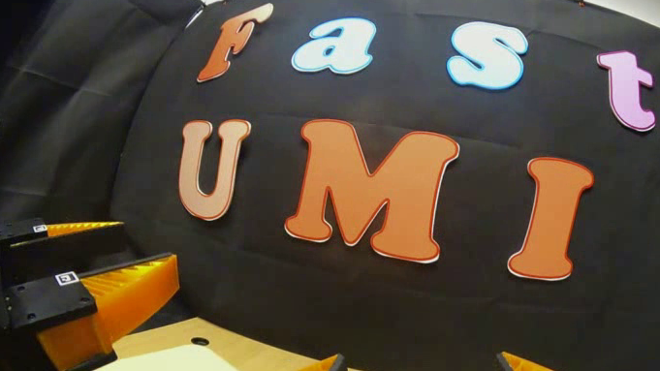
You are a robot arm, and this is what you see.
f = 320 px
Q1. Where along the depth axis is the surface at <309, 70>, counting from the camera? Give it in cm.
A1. It's about 77.7 centimetres away.

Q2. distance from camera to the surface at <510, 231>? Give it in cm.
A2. Around 54.7 centimetres.

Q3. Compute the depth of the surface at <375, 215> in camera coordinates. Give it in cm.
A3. The camera is 64.0 centimetres from the surface at <375, 215>.

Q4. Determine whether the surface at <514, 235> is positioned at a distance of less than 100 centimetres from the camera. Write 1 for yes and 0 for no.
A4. 1

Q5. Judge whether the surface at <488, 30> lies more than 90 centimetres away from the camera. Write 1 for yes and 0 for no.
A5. 0

